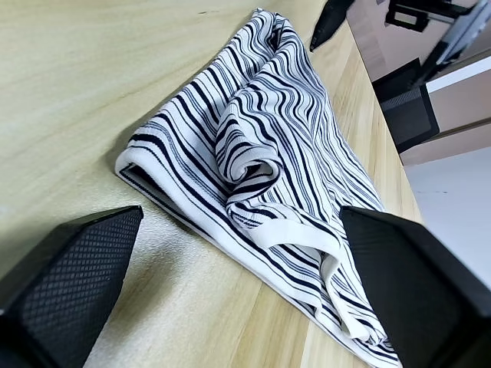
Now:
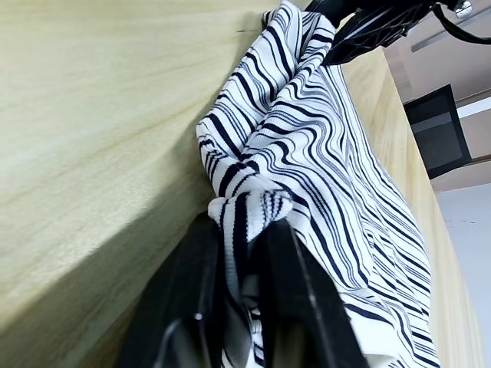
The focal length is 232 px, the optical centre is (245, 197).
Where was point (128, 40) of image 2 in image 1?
[109, 24]
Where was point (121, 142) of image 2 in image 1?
[112, 103]
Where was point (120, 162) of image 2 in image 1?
[112, 117]
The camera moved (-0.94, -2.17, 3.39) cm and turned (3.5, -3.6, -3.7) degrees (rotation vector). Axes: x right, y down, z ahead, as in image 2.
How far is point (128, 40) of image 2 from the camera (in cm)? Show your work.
Match in image 1: (109, 24)
Lens distortion: small
Without the rotation = (109, 24) rotated by (-3.5, 3.6, 3.7) degrees = (143, 43)
Shift in x = 143 − 128 = 15 px
Pixels from centre = 143 − 245 = -102 px
Depth = (focal length × move right − pixels from centre × move ahead) ÷ shift = (232 × (-0.94) − (-102) × 3.39) ÷ 15 = (-218.08 − (-345.78)) ÷ 15 = 127.7 ÷ 15 = 8.5 cm
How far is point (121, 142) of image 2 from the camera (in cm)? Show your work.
Match in image 1: (112, 103)
Lens distortion: small
Without the rotation = (112, 103) rotated by (-3.5, 3.6, 3.7) degrees = (139, 114)
Shift in y = 114 − 142 = -28 px
Pixels from centre = 114 − 197 = -83 px
Depth = (focal length × move down − pixels from centre × move ahead) ÷ shift = (232 × (-2.17) − (-83) × 3.39) ÷ (-28) = (-503.44 − (-281.37)) ÷ (-28) = -222.07 ÷ (-28) = 7.9 cm
